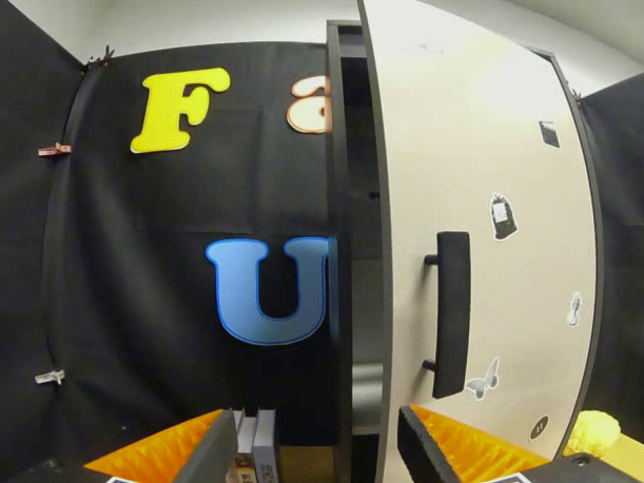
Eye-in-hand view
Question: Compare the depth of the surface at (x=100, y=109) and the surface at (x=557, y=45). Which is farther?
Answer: The surface at (x=557, y=45).

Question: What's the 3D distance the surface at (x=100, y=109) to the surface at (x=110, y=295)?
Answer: 63.4 cm.

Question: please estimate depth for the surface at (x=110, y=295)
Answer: 75.1 cm.

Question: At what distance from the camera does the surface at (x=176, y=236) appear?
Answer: 79.1 cm.

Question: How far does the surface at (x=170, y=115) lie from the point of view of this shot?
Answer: 81.8 cm.

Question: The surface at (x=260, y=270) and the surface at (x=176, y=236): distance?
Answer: 23.8 cm.

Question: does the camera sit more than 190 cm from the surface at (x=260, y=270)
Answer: No.

